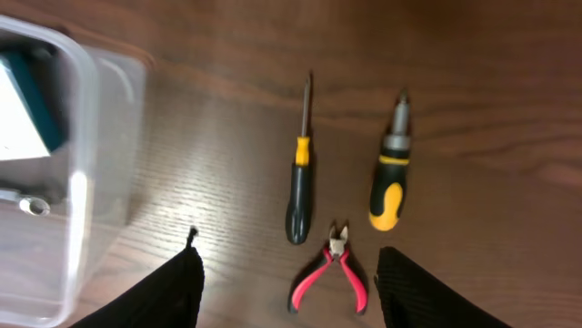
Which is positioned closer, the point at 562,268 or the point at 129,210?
the point at 129,210

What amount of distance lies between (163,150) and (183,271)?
19.9 centimetres

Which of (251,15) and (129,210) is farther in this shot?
(129,210)

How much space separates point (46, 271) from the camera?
29.2cm

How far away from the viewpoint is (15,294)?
0.299 metres

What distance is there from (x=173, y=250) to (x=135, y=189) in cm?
7.1

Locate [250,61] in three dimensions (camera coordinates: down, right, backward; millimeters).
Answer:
(-83, -31, -241)

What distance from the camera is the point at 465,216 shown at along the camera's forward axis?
291 millimetres

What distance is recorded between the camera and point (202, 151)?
262 millimetres

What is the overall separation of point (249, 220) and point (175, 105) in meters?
0.124

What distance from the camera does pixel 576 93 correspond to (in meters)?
0.259

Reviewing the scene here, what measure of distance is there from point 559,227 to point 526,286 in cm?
7.4

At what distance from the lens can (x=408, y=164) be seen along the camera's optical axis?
27.3 cm

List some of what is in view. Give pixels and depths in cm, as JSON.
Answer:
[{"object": "slim black-and-yellow screwdriver", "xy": [299, 183], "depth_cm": 25.7}, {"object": "stubby yellow-and-black screwdriver", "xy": [390, 178], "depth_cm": 24.8}]

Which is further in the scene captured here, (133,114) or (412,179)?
(412,179)

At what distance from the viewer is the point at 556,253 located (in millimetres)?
308

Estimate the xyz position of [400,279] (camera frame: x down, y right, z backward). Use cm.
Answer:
(3.4, 3.2, -8.5)

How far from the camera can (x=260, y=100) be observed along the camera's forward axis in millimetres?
251
